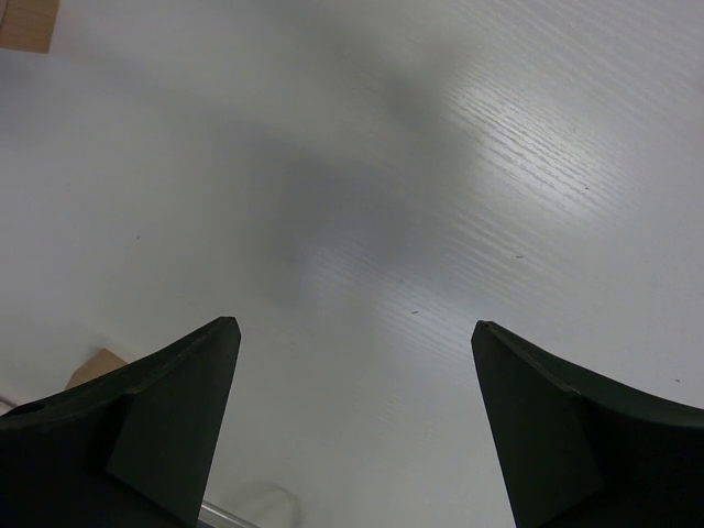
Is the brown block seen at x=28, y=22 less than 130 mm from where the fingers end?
Nope.

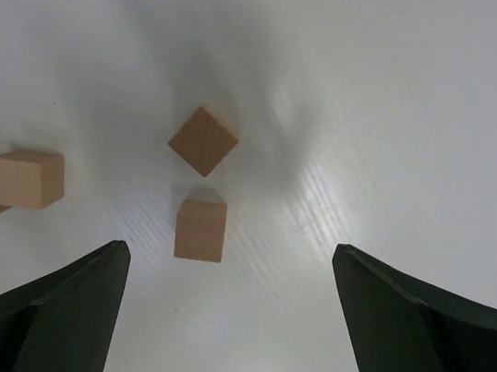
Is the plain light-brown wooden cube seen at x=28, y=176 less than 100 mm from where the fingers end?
Nope.

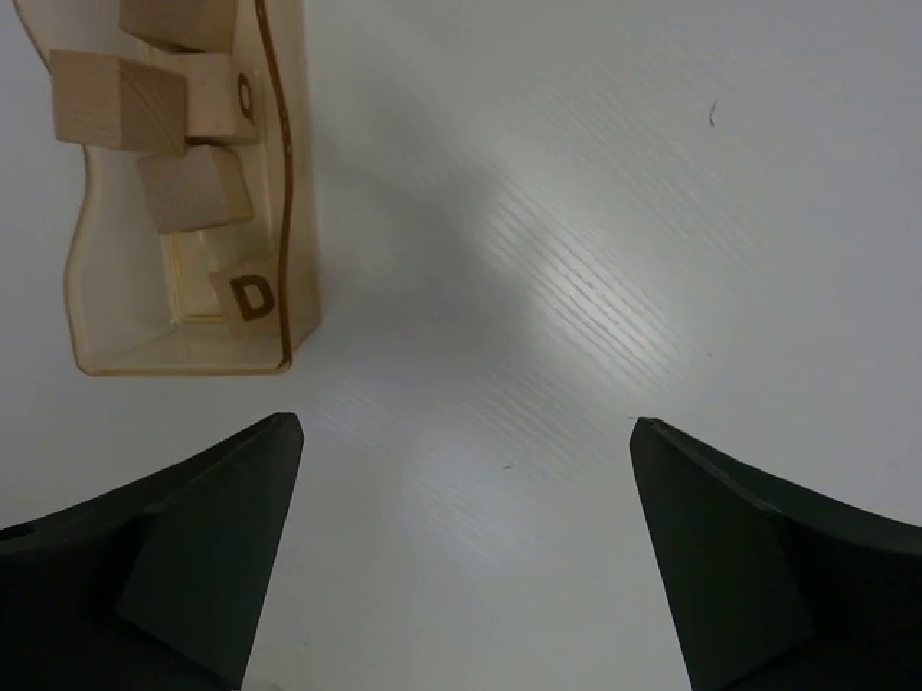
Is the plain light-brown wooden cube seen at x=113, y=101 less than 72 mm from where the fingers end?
Nope.

